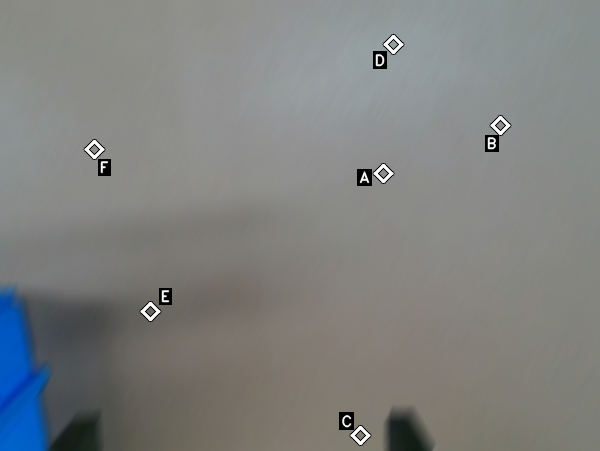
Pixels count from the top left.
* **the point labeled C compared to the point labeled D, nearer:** point labeled D
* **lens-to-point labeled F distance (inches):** 23.3
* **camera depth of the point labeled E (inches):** 24.9
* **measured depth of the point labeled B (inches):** 23.4
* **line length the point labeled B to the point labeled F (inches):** 19.3
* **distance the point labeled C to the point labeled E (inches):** 13.3
